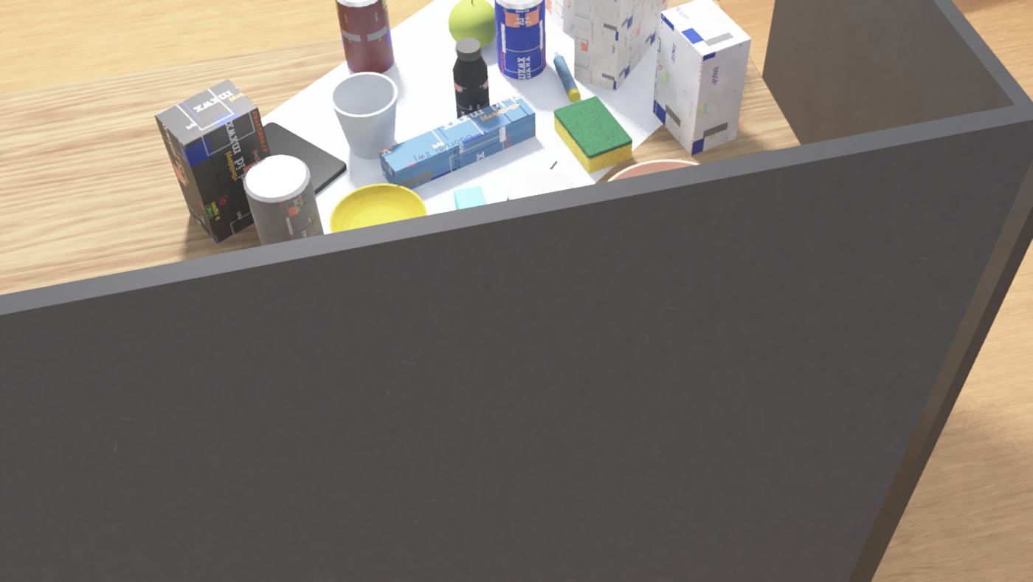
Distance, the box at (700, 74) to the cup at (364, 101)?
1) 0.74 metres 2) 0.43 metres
2
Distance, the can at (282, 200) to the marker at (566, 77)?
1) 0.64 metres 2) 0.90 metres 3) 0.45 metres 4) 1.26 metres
3
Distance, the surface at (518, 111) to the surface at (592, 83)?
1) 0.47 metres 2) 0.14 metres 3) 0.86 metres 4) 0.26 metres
2
